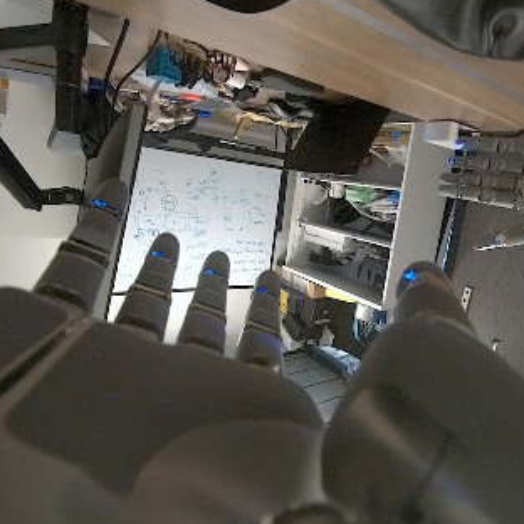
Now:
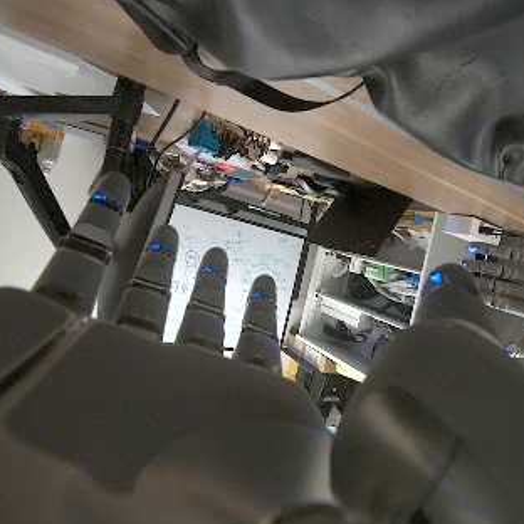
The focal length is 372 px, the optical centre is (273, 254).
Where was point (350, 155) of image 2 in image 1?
[322, 64]
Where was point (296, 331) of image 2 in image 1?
[282, 262]
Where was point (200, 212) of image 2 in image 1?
[170, 153]
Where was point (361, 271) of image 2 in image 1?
[342, 195]
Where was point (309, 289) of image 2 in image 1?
[292, 220]
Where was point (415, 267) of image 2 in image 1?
[395, 184]
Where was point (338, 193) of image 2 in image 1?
[313, 114]
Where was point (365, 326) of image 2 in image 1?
[349, 249]
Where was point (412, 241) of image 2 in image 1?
[390, 157]
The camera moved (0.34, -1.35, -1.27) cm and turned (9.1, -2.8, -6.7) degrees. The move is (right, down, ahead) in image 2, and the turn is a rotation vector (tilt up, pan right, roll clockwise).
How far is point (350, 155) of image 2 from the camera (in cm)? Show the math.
In image 1: (322, 64)
Lens distortion: small, but non-square pixels can throw off triangulation
Depth by eye ≈ 67.4 cm
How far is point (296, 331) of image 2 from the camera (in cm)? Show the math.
In image 1: (282, 262)
Lens distortion: small, but non-square pixels can throw off triangulation
Depth by eye ≈ 284.4 cm
